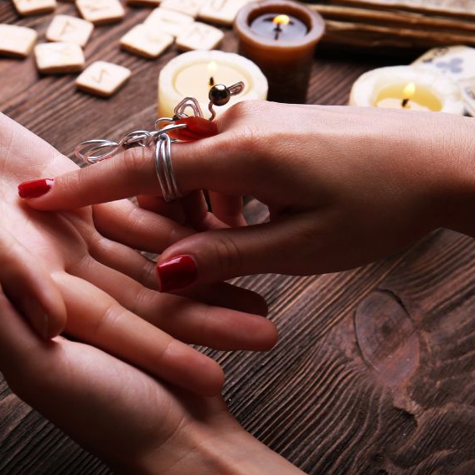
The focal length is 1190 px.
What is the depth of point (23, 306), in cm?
41.9
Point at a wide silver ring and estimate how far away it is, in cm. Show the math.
Location: (165, 168)
Opposite edges: (160, 135), (170, 201)
Apparent size = sqrt((170 - 160)**2 + (201 - 135)**2) = 67 px
True size ~ 2.5 cm
Distance from the camera = focal length * true size / apparent size = 1190 * 2.5 / 67 = 44.4 cm
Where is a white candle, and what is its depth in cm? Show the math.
Location: (204, 77)
Opposite edges: (159, 84), (262, 74)
Apparent size = sqrt((262 - 159)**2 + (84 - 74)**2) = 103 px
True size ~ 4.8 cm
Distance from the camera = focal length * true size / apparent size = 1190 * 4.8 / 103 = 55.5 cm
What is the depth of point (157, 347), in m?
0.434
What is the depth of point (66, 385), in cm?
41.6
